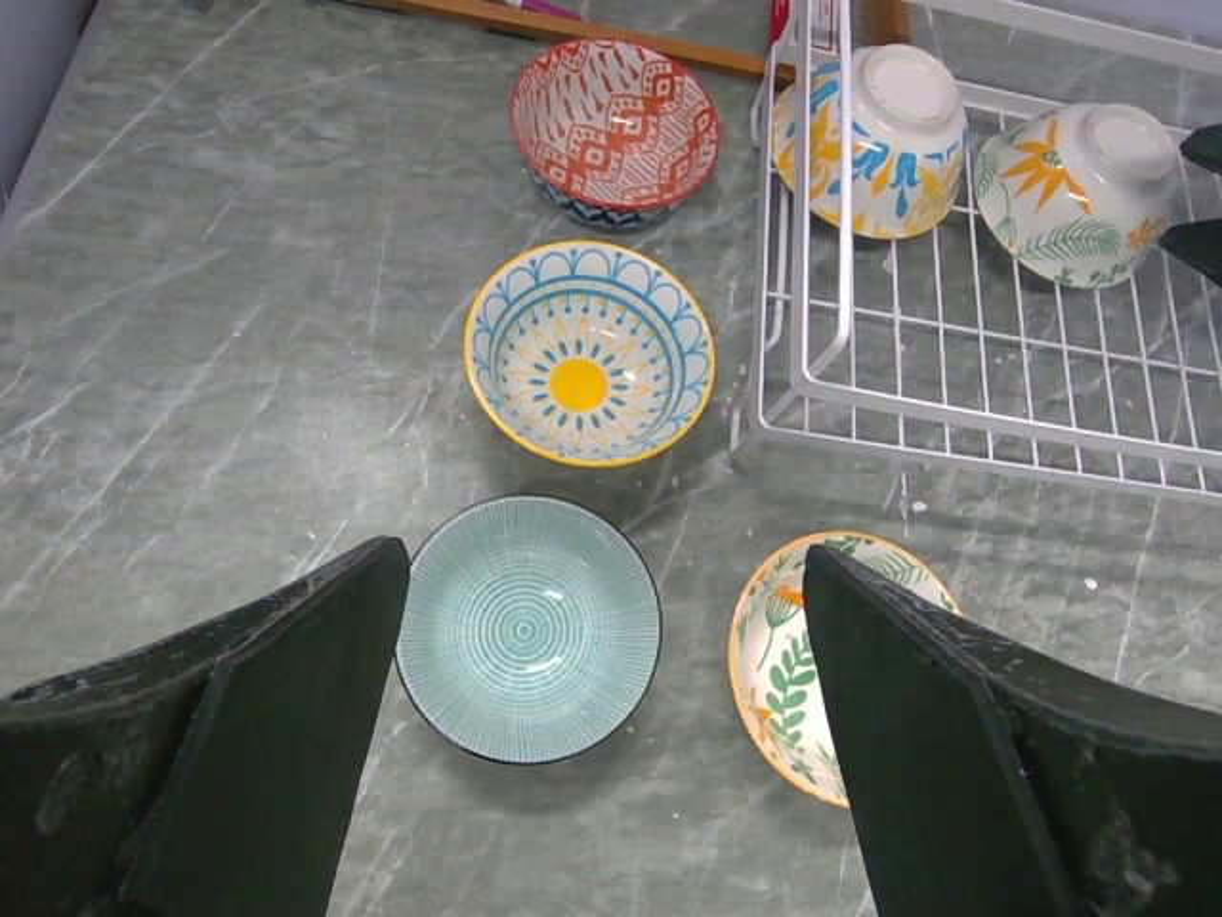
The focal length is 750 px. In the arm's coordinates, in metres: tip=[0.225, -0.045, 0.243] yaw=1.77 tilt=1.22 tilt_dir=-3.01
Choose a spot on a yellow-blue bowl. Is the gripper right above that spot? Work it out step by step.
Yellow-blue bowl: pixel (589, 352)
Spot straight below the gripper: (531, 657)
Gap right in the image ≈ 0.025 m
Gap up in the image ≈ 0.165 m
Image right, in the arm's axes = (cos(yaw), sin(yaw)) = (cos(1.77), sin(1.77)) = (-0.198, 0.980)
Image up, in the arm's axes = (-sin(yaw), cos(yaw)) = (-0.980, -0.198)
Move = gap right × image right + gap up × image up = 0.025 × (-0.198, 0.980) + 0.165 × (-0.980, -0.198) = (-0.167, -0.008) m
Goal = tip + move = (0.225, -0.045) + (-0.167, -0.008) = (0.058, -0.053) m
Length of the move = √((-0.167)² + (-0.008)²) = 0.167 m
Lined up (within 0.02 m)? 0.167 ≥ 0.02, so no
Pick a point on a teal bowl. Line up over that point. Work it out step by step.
Teal bowl: pixel (529, 627)
Spot straight below the gripper: (531, 657)
Gap right in the image ≈ -0.001 m
Gap up in the image ≈ 0.015 m
Image right, in the arm's axes = (cos(yaw), sin(yaw)) = (cos(1.77), sin(1.77)) = (-0.198, 0.980)
Image up, in the arm's axes = (-sin(yaw), cos(yaw)) = (-0.980, -0.198)
Move = gap right × image right + gap up × image up = -0.001 × (-0.198, 0.980) + 0.015 × (-0.980, -0.198) = (-0.015, -0.004) m
Goal = tip + move = (0.225, -0.045) + (-0.015, -0.004) = (0.210, -0.049) m
Length of the move = √((-0.015)² + (-0.004)²) = 0.016 m
Lined up already (within 0.02 m)? 0.016 < 0.02, so yes
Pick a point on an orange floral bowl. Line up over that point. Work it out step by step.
Orange floral bowl: pixel (774, 660)
Spot straight below the gripper: (531, 657)
Gap right in the image ≈ 0.123 m
Gap up in the image ≈ 0.003 m
Image right, in the arm's axes = (cos(yaw), sin(yaw)) = (cos(1.77), sin(1.77)) = (-0.198, 0.980)
Image up, in the arm's axes = (-sin(yaw), cos(yaw)) = (-0.980, -0.198)
Move = gap right × image right + gap up × image up = 0.123 × (-0.198, 0.980) + 0.003 × (-0.980, -0.198) = (-0.027, 0.120) m
Goal = tip + move = (0.225, -0.045) + (-0.027, 0.120) = (0.198, 0.075) m
Length of the move = √((-0.027)² + 0.120²) = 0.123 m
Lined up already (within 0.02 m)? 0.123 ≥ 0.02, so no
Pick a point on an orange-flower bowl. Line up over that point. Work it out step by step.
Orange-flower bowl: pixel (1075, 169)
Spot straight below the gripper: (531, 657)
Gap right in the image ≈ 0.284 m
Gap up in the image ≈ 0.263 m
Image right, in the arm's axes = (cos(yaw), sin(yaw)) = (cos(1.77), sin(1.77)) = (-0.198, 0.980)
Image up, in the arm's axes = (-sin(yaw), cos(yaw)) = (-0.980, -0.198)
Move = gap right × image right + gap up × image up = 0.284 × (-0.198, 0.980) + 0.263 × (-0.980, -0.198) = (-0.314, 0.226) m
Goal = tip + move = (0.225, -0.045) + (-0.314, 0.226) = (-0.089, 0.181) m
Length of the move = √((-0.314)² + 0.226²) = 0.387 m
Lined up already (within 0.02 m)? 0.387 ≥ 0.02, so no
